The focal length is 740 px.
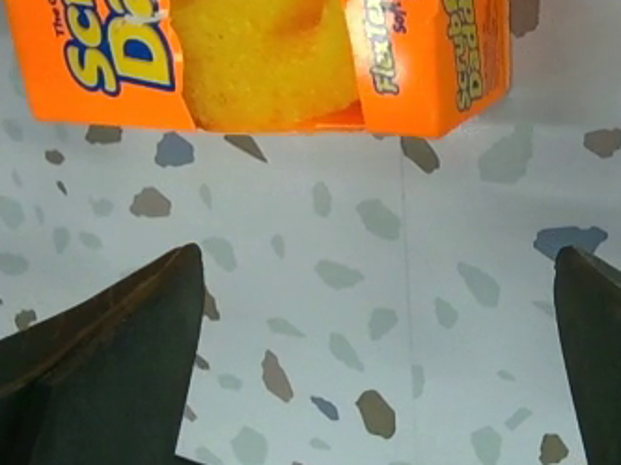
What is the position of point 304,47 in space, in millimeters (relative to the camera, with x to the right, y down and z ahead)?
(-1, -42, 166)

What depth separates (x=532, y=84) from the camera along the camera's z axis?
0.180 meters

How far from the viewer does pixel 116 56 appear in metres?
0.192

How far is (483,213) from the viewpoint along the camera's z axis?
0.661 feet

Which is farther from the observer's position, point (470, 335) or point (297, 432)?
point (297, 432)

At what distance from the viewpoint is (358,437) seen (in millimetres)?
262

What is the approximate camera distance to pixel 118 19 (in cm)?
18.7

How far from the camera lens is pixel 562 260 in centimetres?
14.2

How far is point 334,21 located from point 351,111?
0.066ft

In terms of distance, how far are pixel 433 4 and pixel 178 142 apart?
13.1cm

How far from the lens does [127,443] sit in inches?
4.37

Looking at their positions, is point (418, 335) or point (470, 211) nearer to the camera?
point (470, 211)

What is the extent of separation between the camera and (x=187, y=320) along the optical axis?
140 millimetres

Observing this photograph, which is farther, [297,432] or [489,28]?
[297,432]

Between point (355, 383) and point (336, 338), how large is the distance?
17 mm

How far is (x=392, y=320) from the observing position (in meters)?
0.233

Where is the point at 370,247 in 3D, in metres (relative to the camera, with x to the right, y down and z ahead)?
(0.019, 0.004, 0.227)

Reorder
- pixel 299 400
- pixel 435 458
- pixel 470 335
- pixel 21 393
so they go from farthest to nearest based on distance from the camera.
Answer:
pixel 299 400
pixel 435 458
pixel 470 335
pixel 21 393

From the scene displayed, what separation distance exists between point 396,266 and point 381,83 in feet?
0.272

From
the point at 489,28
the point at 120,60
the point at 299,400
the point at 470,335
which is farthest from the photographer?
the point at 299,400

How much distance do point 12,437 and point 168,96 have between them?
12.3cm

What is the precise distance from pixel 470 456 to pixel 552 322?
0.200 feet

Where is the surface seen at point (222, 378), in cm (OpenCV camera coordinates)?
(-3.2, 5.5, 28.8)
